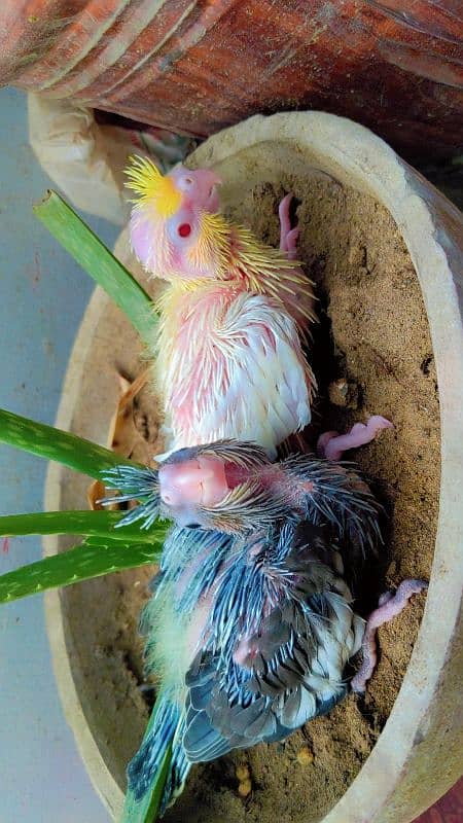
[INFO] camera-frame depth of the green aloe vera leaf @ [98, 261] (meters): 0.46
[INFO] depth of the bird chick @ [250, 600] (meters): 0.38
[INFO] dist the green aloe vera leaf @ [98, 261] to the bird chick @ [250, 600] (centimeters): 17
